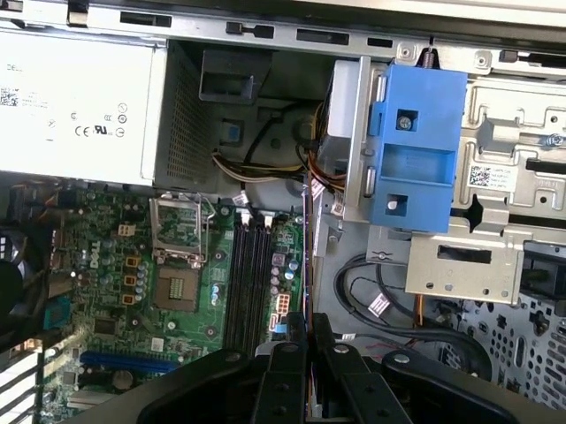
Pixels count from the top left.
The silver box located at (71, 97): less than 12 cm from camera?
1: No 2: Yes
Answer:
1
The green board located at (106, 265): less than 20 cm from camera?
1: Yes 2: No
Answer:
2
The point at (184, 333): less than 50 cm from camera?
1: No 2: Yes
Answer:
2
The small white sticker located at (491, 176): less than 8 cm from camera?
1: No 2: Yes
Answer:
1
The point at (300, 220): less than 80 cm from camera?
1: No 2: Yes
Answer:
2
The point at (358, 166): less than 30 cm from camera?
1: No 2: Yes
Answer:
2
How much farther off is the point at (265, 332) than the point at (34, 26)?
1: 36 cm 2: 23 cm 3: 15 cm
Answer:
3
